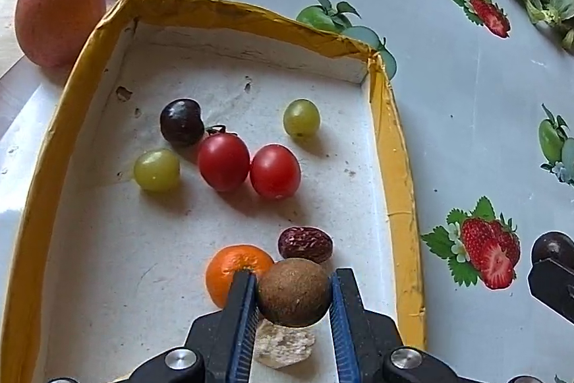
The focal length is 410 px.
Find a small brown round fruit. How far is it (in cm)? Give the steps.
Position in the image: (295, 287)
Endpoints: (294, 258), (294, 327)
Size in the image = 327 - 258 = 69 px
Real size: about 2.0 cm
Depth = focal length * real size / size in the image = 410 * 2.0 / 69 = 11.9 cm
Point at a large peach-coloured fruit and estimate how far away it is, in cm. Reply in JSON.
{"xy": [60, 4], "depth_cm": 20.5}
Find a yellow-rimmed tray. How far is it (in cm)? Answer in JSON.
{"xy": [108, 266], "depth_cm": 19.0}
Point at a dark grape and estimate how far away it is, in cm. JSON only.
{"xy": [181, 117], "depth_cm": 22.1}
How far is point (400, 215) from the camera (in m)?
0.225
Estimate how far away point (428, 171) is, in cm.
28.5
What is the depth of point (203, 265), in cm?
20.6
